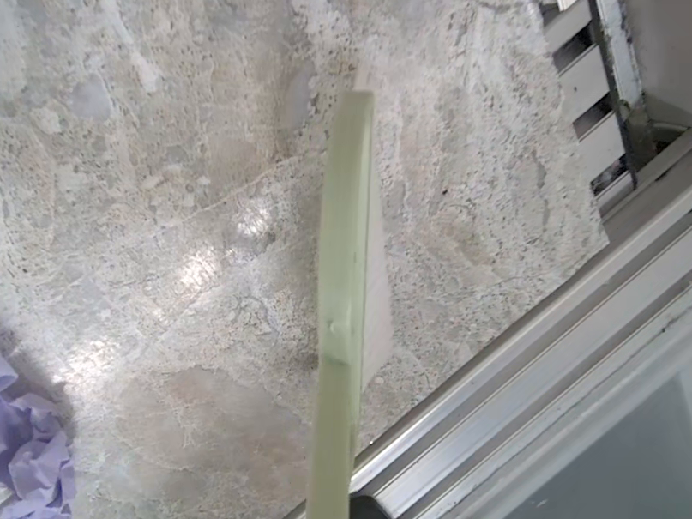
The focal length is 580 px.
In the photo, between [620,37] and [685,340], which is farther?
[685,340]

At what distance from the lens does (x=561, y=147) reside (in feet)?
0.76

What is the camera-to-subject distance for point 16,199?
0.16 meters

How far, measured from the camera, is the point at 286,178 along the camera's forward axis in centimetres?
19.0

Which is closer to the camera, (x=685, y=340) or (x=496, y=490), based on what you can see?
(x=496, y=490)

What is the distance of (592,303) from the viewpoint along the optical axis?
26.5 cm

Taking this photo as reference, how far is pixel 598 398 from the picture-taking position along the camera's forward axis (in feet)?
0.94

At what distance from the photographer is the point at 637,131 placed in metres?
0.29

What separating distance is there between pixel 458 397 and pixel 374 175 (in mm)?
102

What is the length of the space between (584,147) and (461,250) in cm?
7.0

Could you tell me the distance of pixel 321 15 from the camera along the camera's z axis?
0.18 meters

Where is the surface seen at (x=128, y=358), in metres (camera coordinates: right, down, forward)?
(-0.074, 0.032, 0.187)

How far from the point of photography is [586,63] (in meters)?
0.24

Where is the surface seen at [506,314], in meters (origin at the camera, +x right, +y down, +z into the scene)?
(0.067, 0.024, 0.250)

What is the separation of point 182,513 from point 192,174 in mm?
126

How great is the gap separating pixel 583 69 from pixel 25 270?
21.4 centimetres

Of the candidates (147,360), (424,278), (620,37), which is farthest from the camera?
(620,37)

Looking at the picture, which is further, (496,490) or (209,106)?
(496,490)

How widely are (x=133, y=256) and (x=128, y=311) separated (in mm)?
18

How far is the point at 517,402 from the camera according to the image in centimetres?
26.6

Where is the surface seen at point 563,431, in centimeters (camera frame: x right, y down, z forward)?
(10.5, 8.1, 28.6)

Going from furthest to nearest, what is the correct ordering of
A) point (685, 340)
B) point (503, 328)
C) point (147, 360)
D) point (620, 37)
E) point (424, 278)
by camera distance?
point (685, 340) > point (620, 37) > point (503, 328) > point (424, 278) > point (147, 360)

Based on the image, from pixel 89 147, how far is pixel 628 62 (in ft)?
0.79
